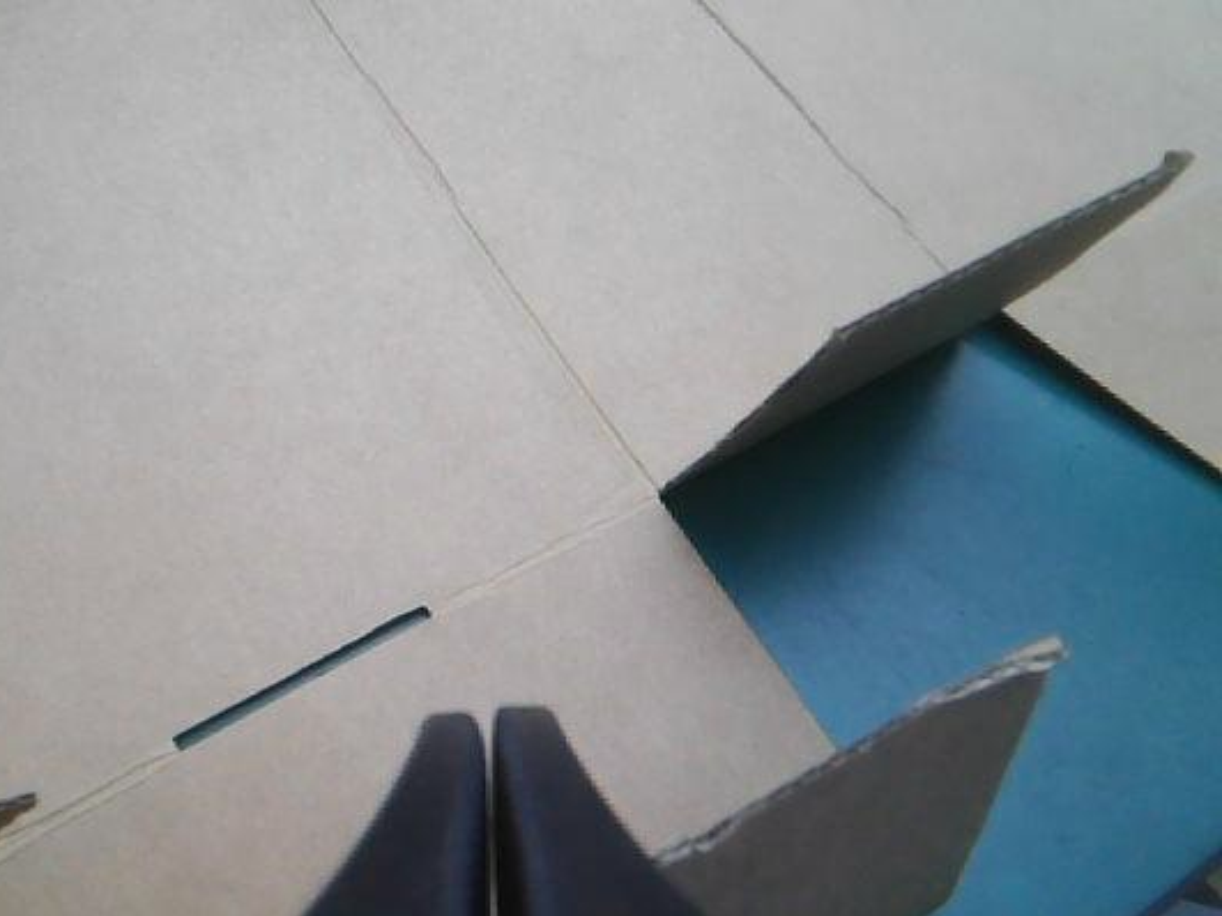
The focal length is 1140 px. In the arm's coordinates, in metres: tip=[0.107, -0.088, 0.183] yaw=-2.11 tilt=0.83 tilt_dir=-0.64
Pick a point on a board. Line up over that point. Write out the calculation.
Board: pixel (212, 348)
Where the gripper would land: (426, 914)
Offset right in the picture ≈ -0.050 m
Offset up in the picture ≈ 0.127 m
Picture right, in the arm's axes = (cos(yaw), sin(yaw)) = (cos(-2.11), sin(-2.11)) = (-0.513, -0.858)
Picture up, in the arm's axes = (-sin(yaw), cos(yaw)) = (0.858, -0.513)
Move = offset right * picture right + offset up * picture up = -0.050 * (-0.513, -0.858) + 0.127 * (0.858, -0.513) = (0.135, -0.022) m
Goal = tip + move = (0.107, -0.088) + (0.135, -0.022) = (0.242, -0.110) m
Distance to move = sqrt(0.135^2 + (-0.022)^2) = 0.137 m
Lined up already (within 0.02 m)? 0.137 >= 0.02, so no
